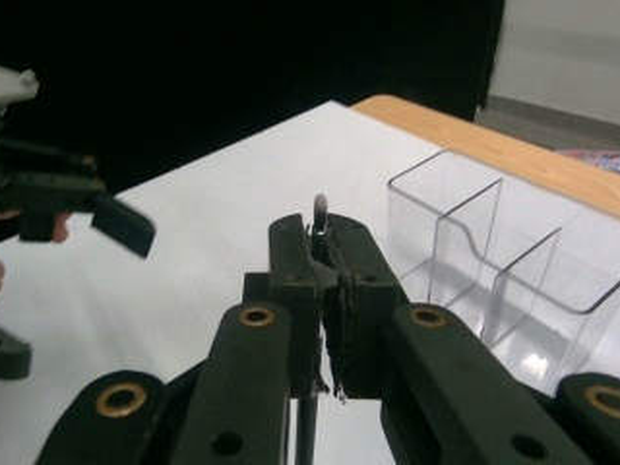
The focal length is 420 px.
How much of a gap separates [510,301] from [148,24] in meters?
1.103

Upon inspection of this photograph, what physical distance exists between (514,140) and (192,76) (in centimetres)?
92.0

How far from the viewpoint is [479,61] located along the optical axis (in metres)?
1.385

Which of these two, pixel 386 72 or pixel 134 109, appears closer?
pixel 134 109

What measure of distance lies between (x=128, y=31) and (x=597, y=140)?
1.720 metres

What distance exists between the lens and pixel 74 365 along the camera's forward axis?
1.021 ft

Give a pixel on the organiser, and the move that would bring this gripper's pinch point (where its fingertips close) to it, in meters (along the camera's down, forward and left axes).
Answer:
(522,262), offset (0.010, 0.134, -0.119)

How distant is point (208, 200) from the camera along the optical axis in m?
0.463

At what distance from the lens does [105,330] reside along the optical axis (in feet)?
1.099

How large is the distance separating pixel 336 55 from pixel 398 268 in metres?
1.236

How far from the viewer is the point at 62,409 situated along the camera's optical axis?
28.4cm

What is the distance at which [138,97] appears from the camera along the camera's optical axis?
1.107m

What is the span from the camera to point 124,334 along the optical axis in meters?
0.330

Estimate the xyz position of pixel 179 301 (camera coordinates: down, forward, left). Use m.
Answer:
(0.059, 0.352, 0.112)

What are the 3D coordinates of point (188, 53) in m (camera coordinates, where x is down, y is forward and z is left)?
(-0.491, 1.125, 0.333)

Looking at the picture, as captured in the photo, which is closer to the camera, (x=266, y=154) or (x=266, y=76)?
(x=266, y=154)

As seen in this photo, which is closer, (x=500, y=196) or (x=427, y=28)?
(x=500, y=196)

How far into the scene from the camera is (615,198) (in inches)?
16.98
